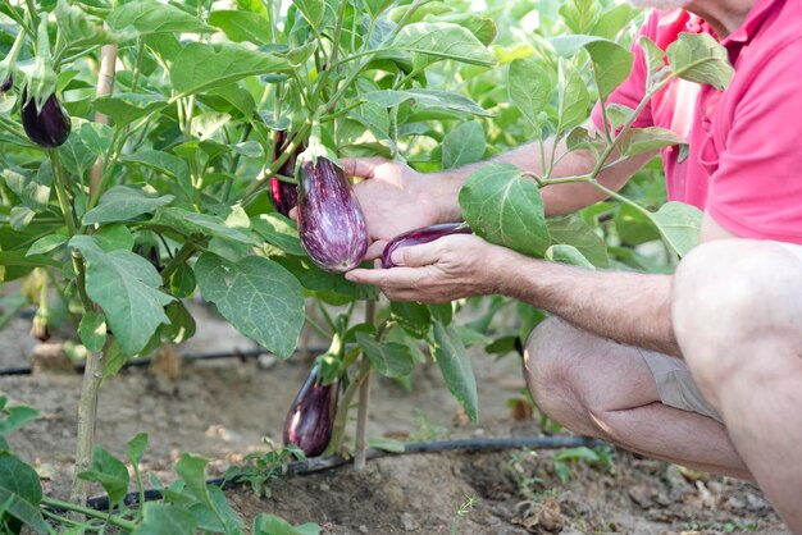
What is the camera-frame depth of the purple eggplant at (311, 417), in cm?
226.3
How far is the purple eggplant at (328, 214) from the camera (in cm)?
197.9
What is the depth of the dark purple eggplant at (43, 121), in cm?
180.7
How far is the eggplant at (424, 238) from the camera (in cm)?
209.6
